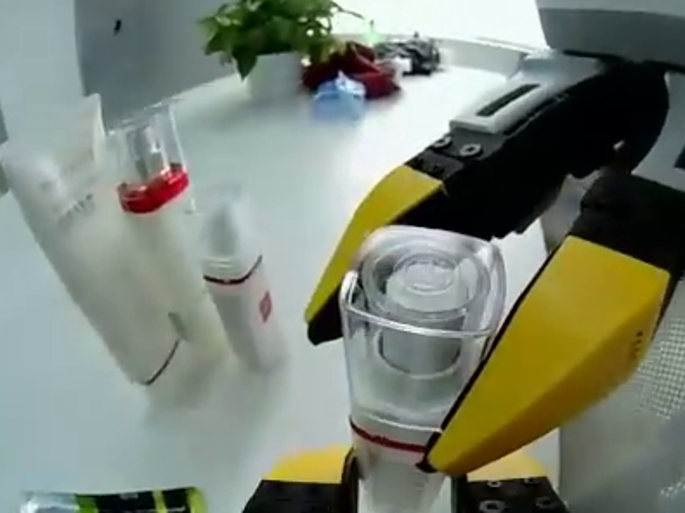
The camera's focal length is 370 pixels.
For the point at 293,449 versus the point at 189,373, closer to the camera is the point at 293,449.
The distance between the camera and the point at 391,207 comes out to 3.4 inches.
Taking depth into account, the point at 189,373 and the point at 391,207 are 7.9 inches apart.
Between the point at 304,37 and the point at 293,449, the distance is 33.5 inches.
The distance between the camera and the point at 373,18 comes out to 73.3 inches.
